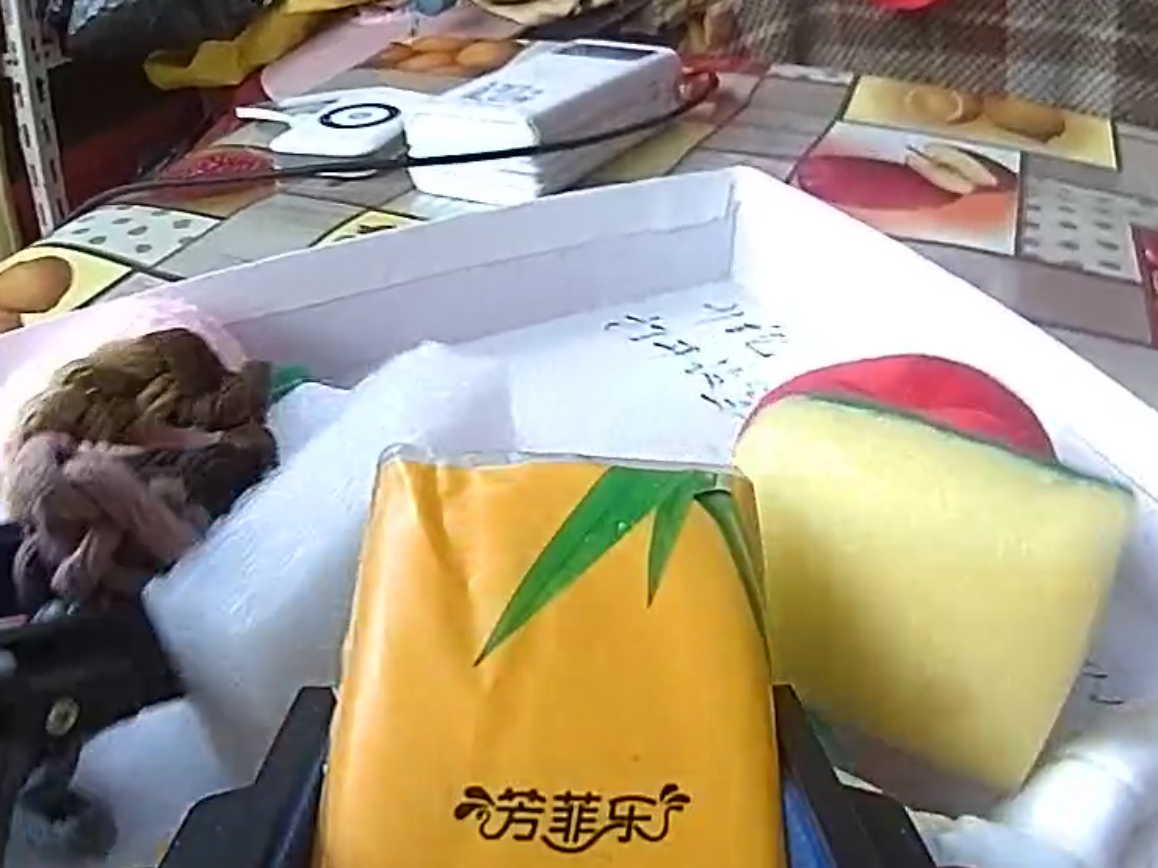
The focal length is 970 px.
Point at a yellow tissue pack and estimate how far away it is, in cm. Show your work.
Location: (552, 802)
Opposite edges: (329, 755), (775, 759)
Apparent span = √((775 − 329)² + (759 − 755)²) = 446 px
Real span ≈ 4.6 cm
Depth = focal length × real span / apparent span = 970 × 4.6 / 446 = 10.0 cm
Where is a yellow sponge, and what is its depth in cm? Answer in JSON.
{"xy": [934, 561], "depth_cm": 11.9}
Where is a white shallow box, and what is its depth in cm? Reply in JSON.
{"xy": [647, 314], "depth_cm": 30.2}
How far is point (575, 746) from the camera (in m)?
0.095
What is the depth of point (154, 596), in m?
0.142
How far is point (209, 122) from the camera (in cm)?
102.2
